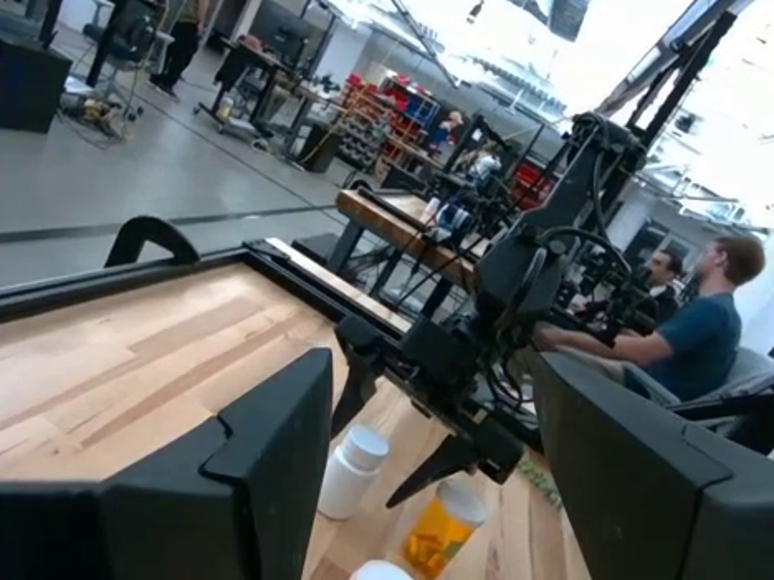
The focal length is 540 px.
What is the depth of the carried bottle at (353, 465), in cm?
44.1
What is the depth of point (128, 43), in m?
4.412
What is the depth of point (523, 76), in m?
5.008
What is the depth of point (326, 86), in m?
5.265
